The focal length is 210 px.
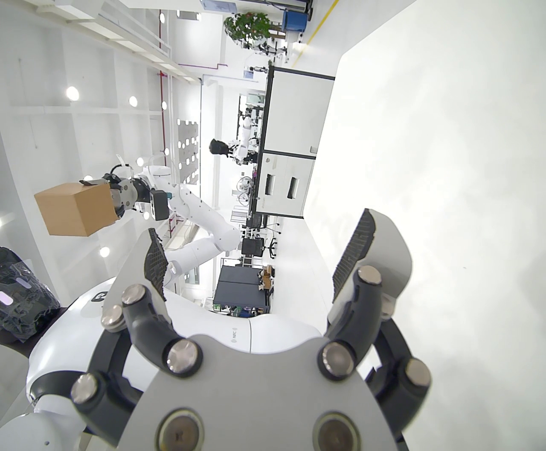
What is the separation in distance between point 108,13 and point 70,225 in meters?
5.782

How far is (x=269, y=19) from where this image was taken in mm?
3961

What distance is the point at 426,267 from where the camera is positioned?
0.855ft

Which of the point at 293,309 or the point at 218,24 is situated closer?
the point at 293,309

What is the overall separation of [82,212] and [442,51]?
63.0 cm

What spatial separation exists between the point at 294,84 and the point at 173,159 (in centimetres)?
686.2

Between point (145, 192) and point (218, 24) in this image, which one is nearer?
point (145, 192)

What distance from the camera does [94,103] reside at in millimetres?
3922

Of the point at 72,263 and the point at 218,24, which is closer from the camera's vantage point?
the point at 72,263

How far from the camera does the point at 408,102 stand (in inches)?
12.89

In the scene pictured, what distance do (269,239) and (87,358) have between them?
5.658 m

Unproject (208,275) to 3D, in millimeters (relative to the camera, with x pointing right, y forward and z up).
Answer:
(-1749, 6517, -1765)

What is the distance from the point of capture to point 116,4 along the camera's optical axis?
370.0cm

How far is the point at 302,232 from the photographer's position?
3.366 metres

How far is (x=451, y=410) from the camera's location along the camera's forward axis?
18.9cm

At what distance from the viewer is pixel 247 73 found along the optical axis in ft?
20.153

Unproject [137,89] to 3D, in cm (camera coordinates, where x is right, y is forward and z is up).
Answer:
(-323.0, 509.2, 337.0)
